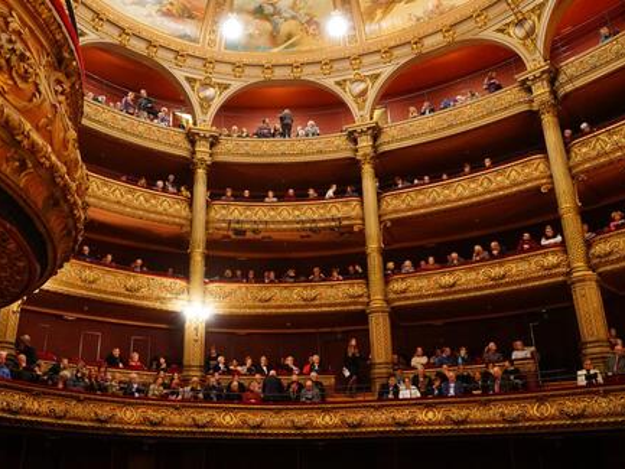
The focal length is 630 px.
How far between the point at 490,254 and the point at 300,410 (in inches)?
297

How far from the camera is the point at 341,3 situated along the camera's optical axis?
69.5 ft

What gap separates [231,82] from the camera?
2067 centimetres

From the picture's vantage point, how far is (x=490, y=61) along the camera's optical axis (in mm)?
21241

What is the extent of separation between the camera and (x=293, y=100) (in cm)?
2286

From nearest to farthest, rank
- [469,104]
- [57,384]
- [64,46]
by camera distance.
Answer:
[64,46], [57,384], [469,104]

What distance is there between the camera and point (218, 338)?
2000 centimetres

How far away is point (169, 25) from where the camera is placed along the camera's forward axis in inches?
802

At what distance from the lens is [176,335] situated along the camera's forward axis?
19.4 m

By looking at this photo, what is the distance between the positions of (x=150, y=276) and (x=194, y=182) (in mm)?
3410

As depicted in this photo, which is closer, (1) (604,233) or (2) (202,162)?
(1) (604,233)

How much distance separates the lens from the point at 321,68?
2092 cm

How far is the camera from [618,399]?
12.1 metres

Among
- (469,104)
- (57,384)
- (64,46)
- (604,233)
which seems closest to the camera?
(64,46)

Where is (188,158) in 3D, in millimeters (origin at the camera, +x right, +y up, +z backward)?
(-3863, 2381, -19264)

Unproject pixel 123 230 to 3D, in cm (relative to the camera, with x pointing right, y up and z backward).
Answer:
(-593, 14, -1925)

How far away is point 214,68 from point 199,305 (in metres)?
8.17

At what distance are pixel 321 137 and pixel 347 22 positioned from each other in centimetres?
424

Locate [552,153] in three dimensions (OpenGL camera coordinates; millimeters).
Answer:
(6144, 2085, -16801)

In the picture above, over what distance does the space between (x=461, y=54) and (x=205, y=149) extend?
8.96m

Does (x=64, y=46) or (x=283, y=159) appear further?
(x=283, y=159)

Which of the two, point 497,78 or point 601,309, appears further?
point 497,78

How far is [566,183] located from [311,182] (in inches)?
322
